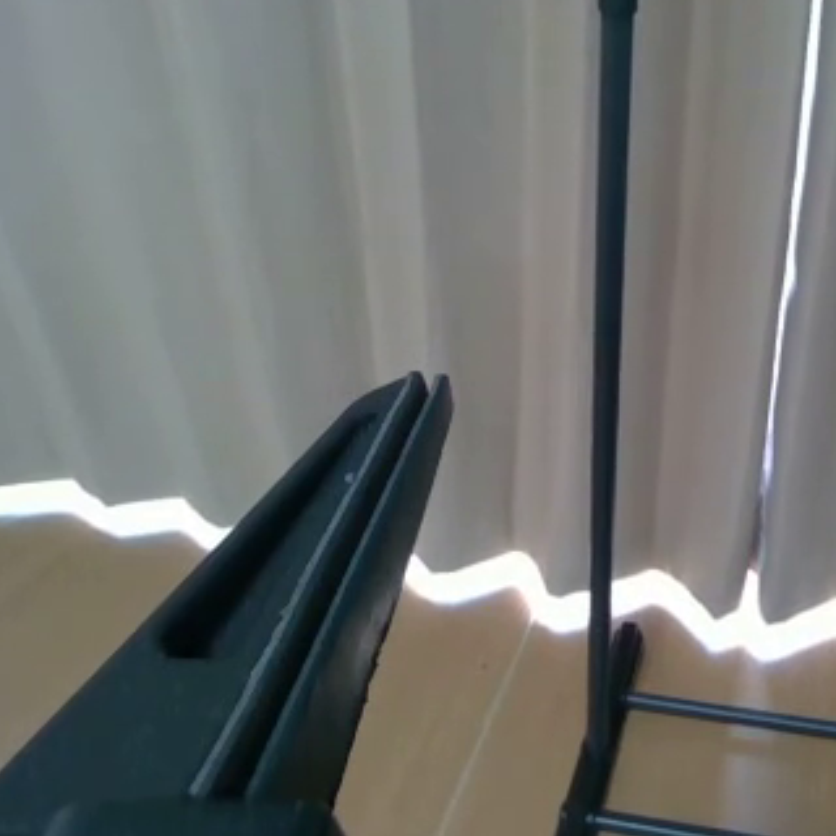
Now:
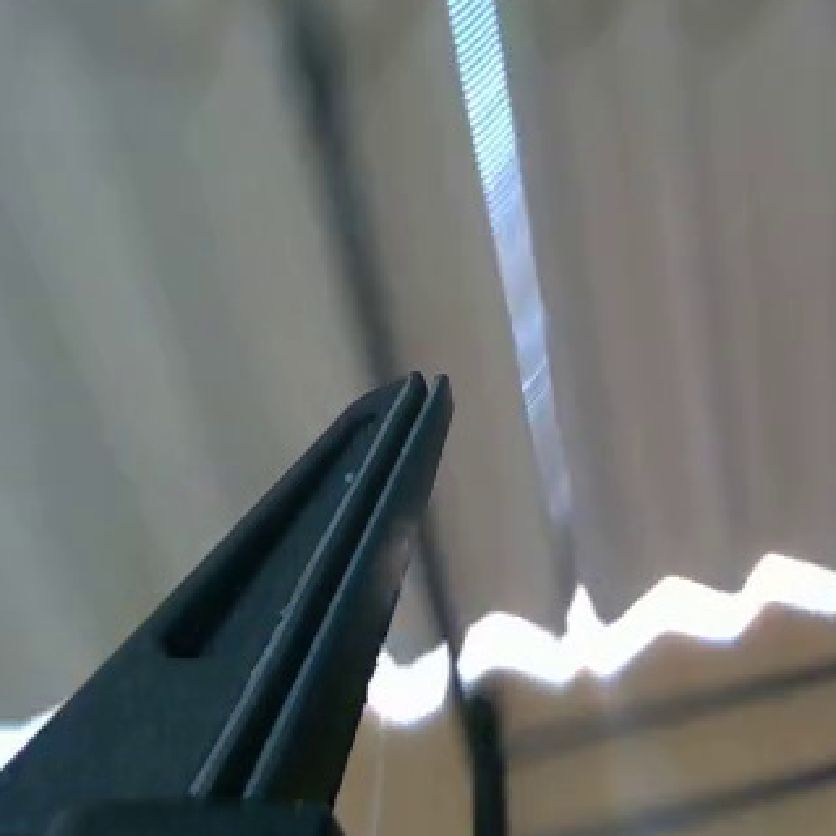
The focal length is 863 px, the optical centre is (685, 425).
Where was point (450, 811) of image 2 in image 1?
[560, 746]
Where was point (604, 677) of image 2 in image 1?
[758, 664]
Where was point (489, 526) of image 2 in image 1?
[688, 470]
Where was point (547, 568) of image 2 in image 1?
[732, 540]
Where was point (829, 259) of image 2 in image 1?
out of view
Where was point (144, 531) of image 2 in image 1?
[369, 373]
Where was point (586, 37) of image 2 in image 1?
out of view
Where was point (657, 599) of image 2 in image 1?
out of view
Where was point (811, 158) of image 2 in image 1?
out of view
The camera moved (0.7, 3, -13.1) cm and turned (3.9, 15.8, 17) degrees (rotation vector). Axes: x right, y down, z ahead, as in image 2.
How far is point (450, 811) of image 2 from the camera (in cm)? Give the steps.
Match in image 1: (560, 746)
Lens distortion: small
With the camera's turn undone = (560, 746) rotated by (-3.9, -15.8, -17) degrees = (419, 901)
Parallax in y = 901 − 811 = 90 px
Pixels from centre = 901 − 425 = 476 px
Depth = (focal length × move down − pixels from centre × move ahead) ÷ parallax = (863 × 3 − 476 × (-13.1)) ÷ 90 = (2589 − (-6235.6)) ÷ 90 = 8824.6 ÷ 90 = 98.1 cm
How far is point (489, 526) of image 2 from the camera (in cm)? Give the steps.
Match in image 1: (688, 470)
Lens distortion: small
With the camera's turn undone = (688, 470) rotated by (-3.9, -15.8, -17) degrees = (470, 565)
Parallax in y = 565 − 526 = 39 px
Pixels from centre = 565 − 425 = 140 px
Depth = (focal length × move down − pixels from centre × move ahead) ÷ parallax = (863 × 3 − 140 × (-13.1)) ÷ 39 = (2589 − (-1834)) ÷ 39 = 4423 ÷ 39 = 113.4 cm
